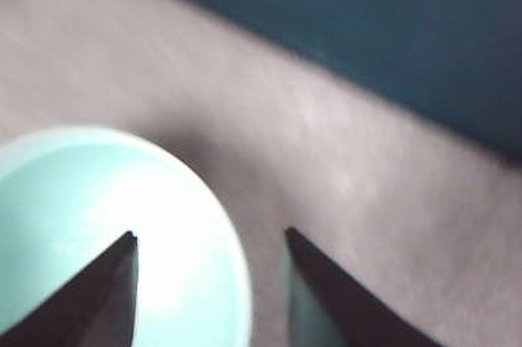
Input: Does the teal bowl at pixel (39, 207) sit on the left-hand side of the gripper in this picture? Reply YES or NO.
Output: YES.
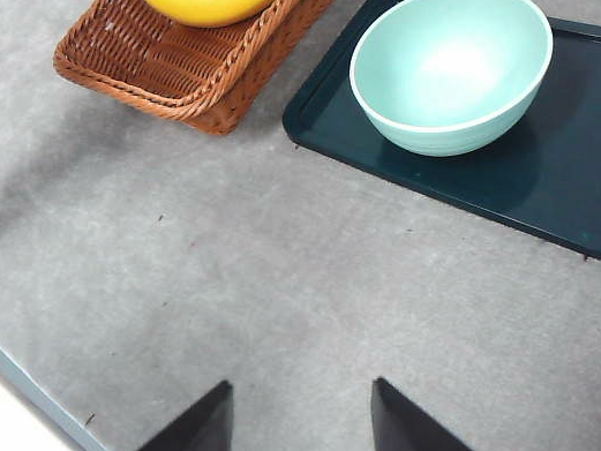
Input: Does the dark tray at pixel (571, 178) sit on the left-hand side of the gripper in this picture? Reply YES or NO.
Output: NO.
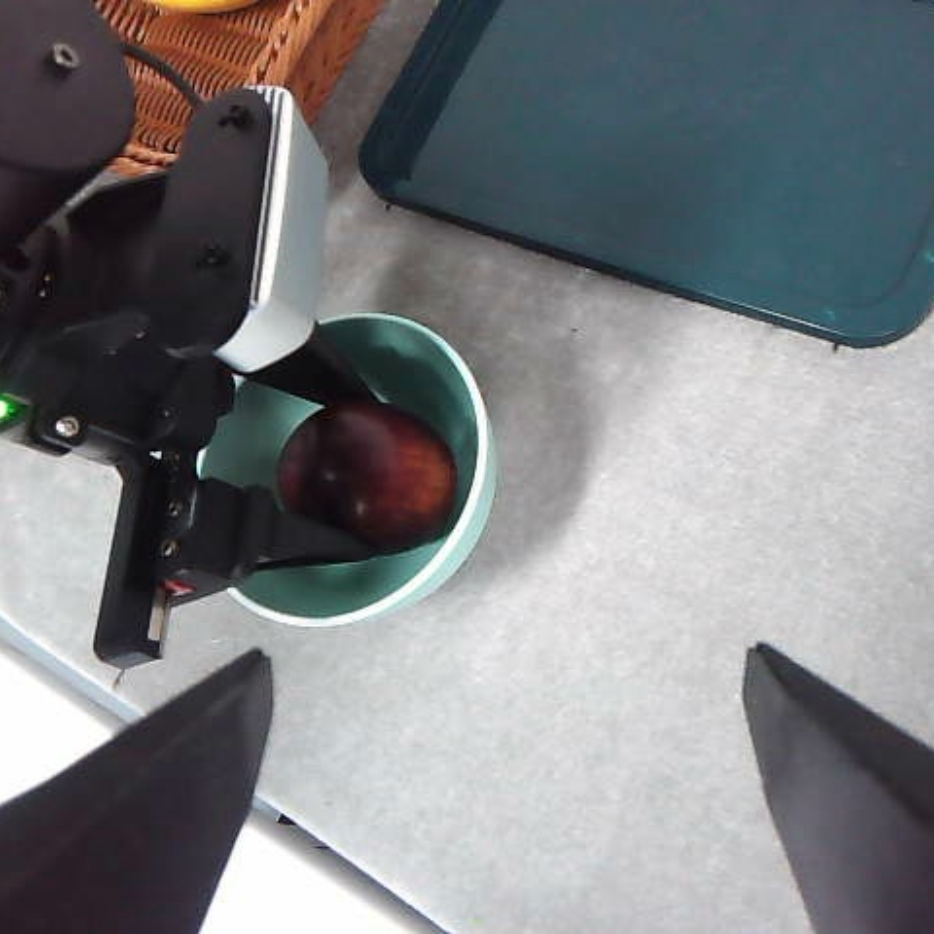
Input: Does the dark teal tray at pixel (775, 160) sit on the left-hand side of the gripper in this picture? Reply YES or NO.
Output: NO.
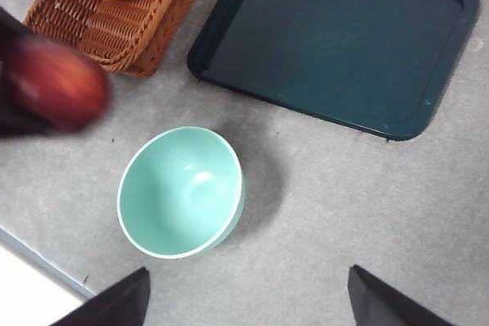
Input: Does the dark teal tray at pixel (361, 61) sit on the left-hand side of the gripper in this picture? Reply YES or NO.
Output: NO.
